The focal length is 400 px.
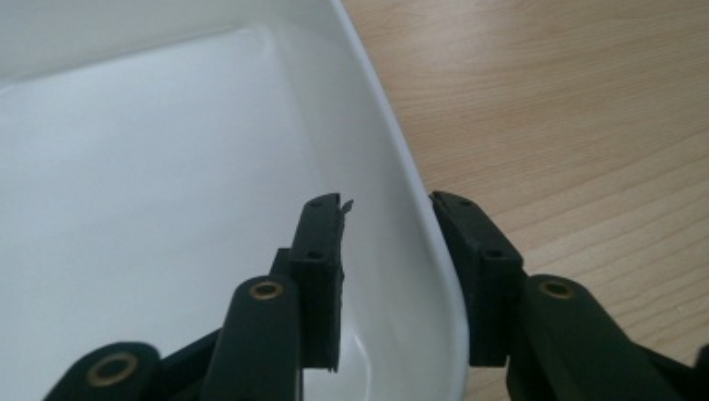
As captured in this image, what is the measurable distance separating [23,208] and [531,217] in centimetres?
25.3

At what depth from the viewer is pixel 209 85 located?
23.4 centimetres

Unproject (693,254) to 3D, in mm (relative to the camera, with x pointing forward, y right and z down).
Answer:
(182, 153, 25)

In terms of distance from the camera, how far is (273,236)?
0.189m

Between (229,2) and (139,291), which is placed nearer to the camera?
(139,291)

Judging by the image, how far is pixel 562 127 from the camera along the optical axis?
0.727 feet

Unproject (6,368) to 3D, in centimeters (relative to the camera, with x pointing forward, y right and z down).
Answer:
(16.3, -14.7, 7.1)

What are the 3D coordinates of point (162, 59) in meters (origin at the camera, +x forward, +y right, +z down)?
(0.244, -0.119, -0.087)

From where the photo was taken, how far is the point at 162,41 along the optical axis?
24.9 cm

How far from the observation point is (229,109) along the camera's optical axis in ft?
0.740

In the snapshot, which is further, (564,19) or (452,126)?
(564,19)

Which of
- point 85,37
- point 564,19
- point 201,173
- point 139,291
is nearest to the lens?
point 139,291

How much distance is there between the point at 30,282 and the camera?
179mm

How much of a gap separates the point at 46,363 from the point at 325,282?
163 millimetres

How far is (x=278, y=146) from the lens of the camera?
21.3 centimetres

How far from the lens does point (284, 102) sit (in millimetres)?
227

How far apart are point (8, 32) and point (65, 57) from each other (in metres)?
0.028

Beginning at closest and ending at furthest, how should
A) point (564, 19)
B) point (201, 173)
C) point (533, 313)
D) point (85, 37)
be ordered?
1. point (533, 313)
2. point (201, 173)
3. point (85, 37)
4. point (564, 19)

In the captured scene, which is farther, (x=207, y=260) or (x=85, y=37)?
(x=85, y=37)

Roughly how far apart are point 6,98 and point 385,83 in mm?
225

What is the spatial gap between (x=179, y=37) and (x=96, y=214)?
125 millimetres

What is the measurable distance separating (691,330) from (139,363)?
20.4 cm

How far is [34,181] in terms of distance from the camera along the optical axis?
8.03 inches
